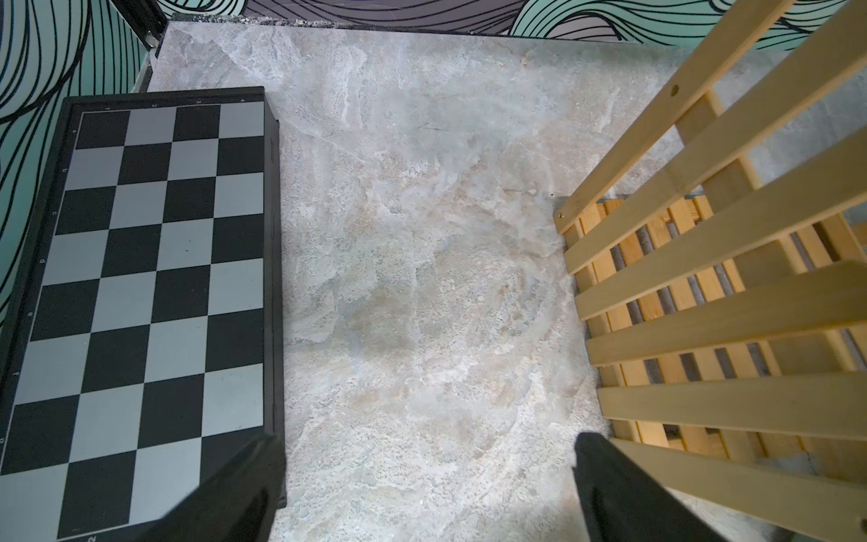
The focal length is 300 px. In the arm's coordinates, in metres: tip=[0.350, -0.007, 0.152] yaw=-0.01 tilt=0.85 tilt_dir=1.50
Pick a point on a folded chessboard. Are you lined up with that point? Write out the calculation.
Folded chessboard: at (141, 281)
Spot straight below the gripper: (414, 423)
Offset right in the image ≈ -0.192 m
Offset up in the image ≈ 0.086 m
Image right, in the arm's axes = (cos(yaw), sin(yaw)) = (cos(-0.01), sin(-0.01)) = (1.000, -0.010)
Image up, in the arm's axes = (-sin(yaw), cos(yaw)) = (0.010, 1.000)
Move = offset right · image right + offset up · image up = -0.192 · (1.000, -0.010) + 0.086 · (0.010, 1.000) = (-0.191, 0.088) m
New position = tip + move = (0.350, -0.007) + (-0.191, 0.088) = (0.159, 0.081) m
Distance to move = √((-0.191)² + 0.088²) = 0.210 m
Lined up (within 0.02 m)? 0.210 ≥ 0.02, so no
